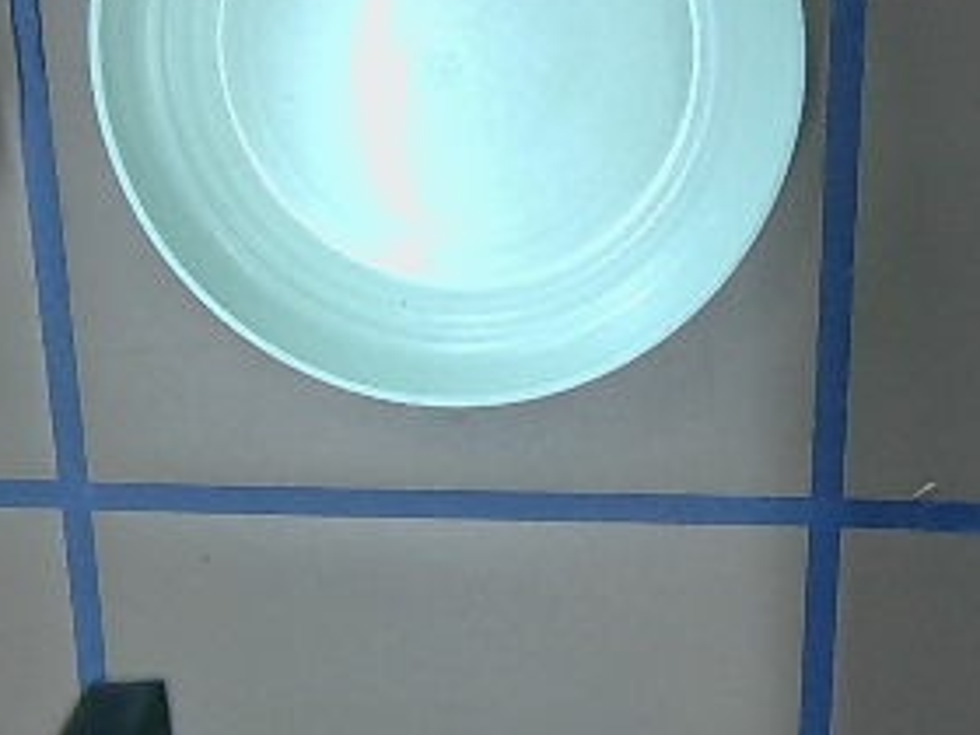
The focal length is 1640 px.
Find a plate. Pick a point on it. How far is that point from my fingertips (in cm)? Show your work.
Where the fingertips would meet: at (665, 707), depth ~ 15.9 cm
Plate: at (453, 19), depth ~ 46.5 cm
Ahead = object depth - fingertip depth = 46.5 - 15.9 = 30.6 cm
Right of the fingertips ~ -3.8 cm
Down from the fingertips ~ -12.1 cm
Total distance = sqrt(ahead**2 + right**2 + down**2) = sqrt(30.6**2 + (-3.8)**2 + (-12.1)**2) = 33.1 cm
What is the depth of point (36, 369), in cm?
51.6
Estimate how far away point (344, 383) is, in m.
0.481
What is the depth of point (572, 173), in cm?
47.4
